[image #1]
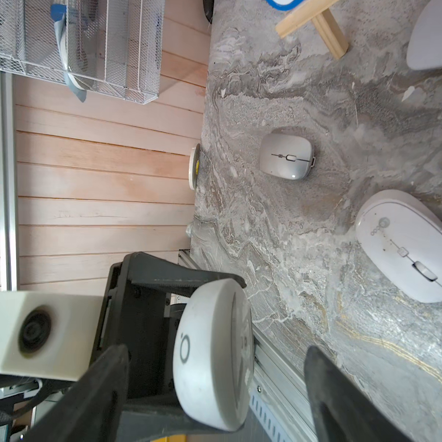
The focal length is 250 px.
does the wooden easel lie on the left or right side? right
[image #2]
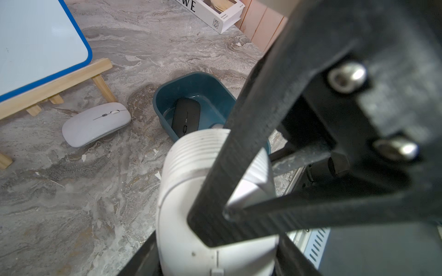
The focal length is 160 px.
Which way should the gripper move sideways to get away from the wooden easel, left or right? right
